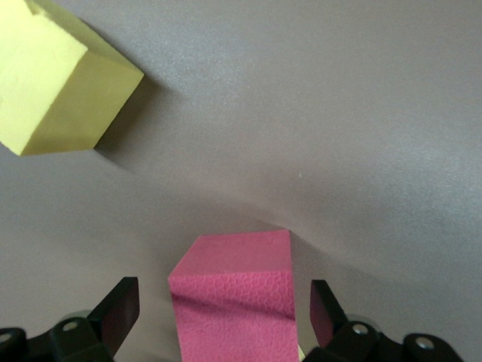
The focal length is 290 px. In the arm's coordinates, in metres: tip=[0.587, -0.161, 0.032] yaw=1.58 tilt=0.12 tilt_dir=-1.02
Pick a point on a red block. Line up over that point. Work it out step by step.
Red block: at (234, 298)
Where the gripper would land: (225, 294)
Gap right in the image ≈ 0.009 m
Gap up in the image ≈ 0.011 m
Image right, in the arm's axes = (cos(yaw), sin(yaw)) = (cos(1.58), sin(1.58)) = (-0.009, 1.000)
Image up, in the arm's axes = (-sin(yaw), cos(yaw)) = (-1.000, -0.009)
Move = gap right × image right + gap up × image up = 0.009 × (-0.009, 1.000) + 0.011 × (-1.000, -0.009) = (-0.011, 0.009) m
Goal = tip + move = (0.587, -0.161) + (-0.011, 0.009) = (0.576, -0.152) m
Distance to move = √((-0.011)² + 0.009²) = 0.014 m
Lined up before the move (within 0.02 m)? 0.014 < 0.02, so yes
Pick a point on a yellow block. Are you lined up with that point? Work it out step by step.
Yellow block: at (53, 76)
Where the gripper would land: (225, 294)
Gap right in the image ≈ -0.072 m
Gap up in the image ≈ 0.116 m
Image right, in the arm's axes = (cos(yaw), sin(yaw)) = (cos(1.58), sin(1.58)) = (-0.009, 1.000)
Image up, in the arm's axes = (-sin(yaw), cos(yaw)) = (-1.000, -0.009)
Move = gap right × image right + gap up × image up = -0.072 × (-0.009, 1.000) + 0.116 × (-1.000, -0.009) = (-0.115, -0.073) m
Goal = tip + move = (0.587, -0.161) + (-0.115, -0.073) = (0.472, -0.234) m
Distance to move = √((-0.115)² + (-0.073)²) = 0.136 m
Lined up (within 0.02 m)? 0.136 ≥ 0.02, so no
